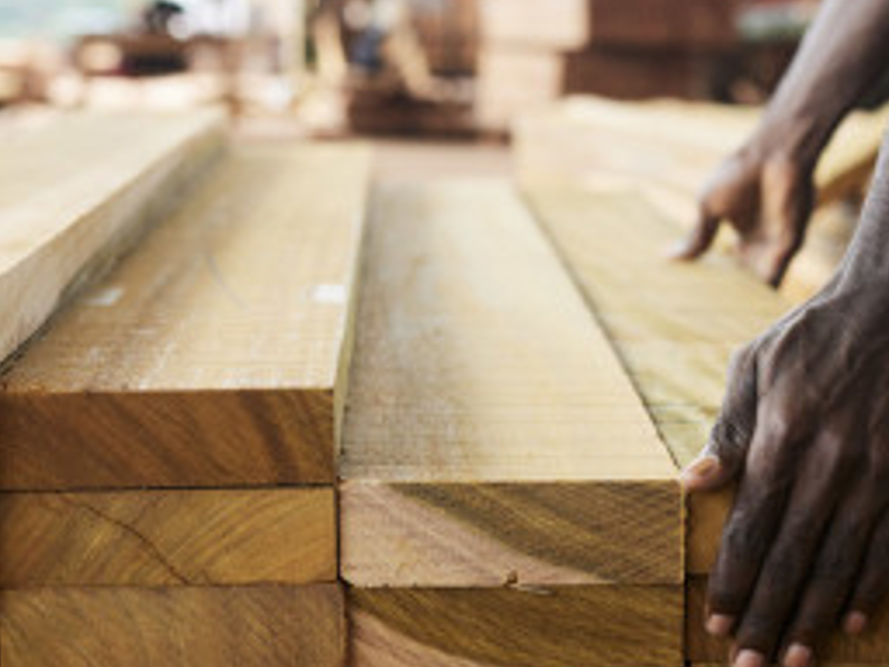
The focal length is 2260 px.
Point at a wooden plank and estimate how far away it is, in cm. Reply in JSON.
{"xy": [491, 411], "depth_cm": 126.9}
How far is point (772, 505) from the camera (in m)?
1.149
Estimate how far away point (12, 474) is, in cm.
113.5
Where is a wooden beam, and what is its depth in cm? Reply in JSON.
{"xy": [199, 345], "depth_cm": 122.8}
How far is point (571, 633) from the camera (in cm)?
116.9
